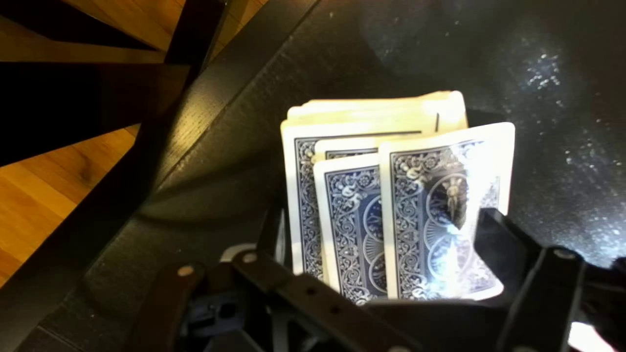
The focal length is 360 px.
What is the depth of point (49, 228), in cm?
101.9
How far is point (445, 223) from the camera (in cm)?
15.4
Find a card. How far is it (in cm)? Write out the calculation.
Position in the image: (346, 176)
Edges: (321, 233), (382, 227)
Size in the image = √((382 − 321)² + (233 − 227)²) = 61 px
Actual size ≈ 2.6 cm
Depth = focal length × actual size / size in the image = 360 × 2.6 / 61 = 15.3 cm
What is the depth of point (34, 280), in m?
0.524
